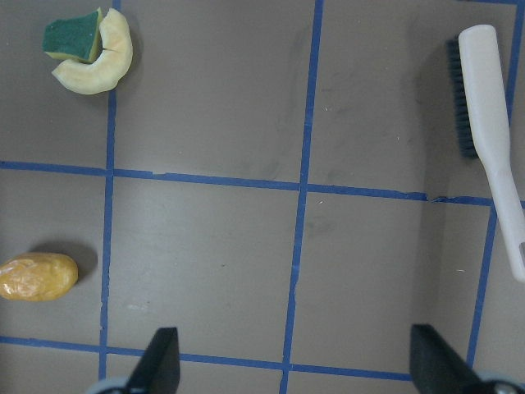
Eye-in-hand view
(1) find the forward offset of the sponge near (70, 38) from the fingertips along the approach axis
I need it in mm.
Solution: 297 millimetres
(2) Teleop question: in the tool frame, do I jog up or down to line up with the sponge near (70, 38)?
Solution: Up
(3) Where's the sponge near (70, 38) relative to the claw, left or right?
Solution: Left
